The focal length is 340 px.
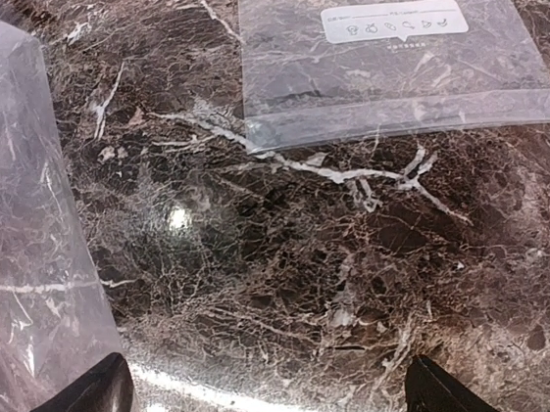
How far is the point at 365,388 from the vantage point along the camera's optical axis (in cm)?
17.5

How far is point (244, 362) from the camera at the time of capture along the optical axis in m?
0.190

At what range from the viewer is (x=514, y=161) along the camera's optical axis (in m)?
0.181

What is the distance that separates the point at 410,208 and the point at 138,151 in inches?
7.37

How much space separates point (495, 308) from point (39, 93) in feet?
1.368

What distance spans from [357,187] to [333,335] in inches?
3.48

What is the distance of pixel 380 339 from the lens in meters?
0.179

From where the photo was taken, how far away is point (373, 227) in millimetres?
191

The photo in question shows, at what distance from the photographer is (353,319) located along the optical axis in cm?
18.4

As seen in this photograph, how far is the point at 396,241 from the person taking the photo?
0.187 metres

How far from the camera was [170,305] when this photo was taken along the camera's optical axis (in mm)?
203

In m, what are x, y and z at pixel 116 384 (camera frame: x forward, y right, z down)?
(0.082, -0.047, 0.053)

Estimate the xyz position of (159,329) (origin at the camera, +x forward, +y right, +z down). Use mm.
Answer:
(202, -76, 81)

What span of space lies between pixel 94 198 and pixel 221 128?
0.110 m

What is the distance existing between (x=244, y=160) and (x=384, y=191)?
8.9cm

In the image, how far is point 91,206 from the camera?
0.227 m

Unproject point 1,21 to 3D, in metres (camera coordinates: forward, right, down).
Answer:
(0.316, -0.389, -0.267)

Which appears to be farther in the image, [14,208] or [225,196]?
[14,208]

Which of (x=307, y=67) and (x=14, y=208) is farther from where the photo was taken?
(x=14, y=208)

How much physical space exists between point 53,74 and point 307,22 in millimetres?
245
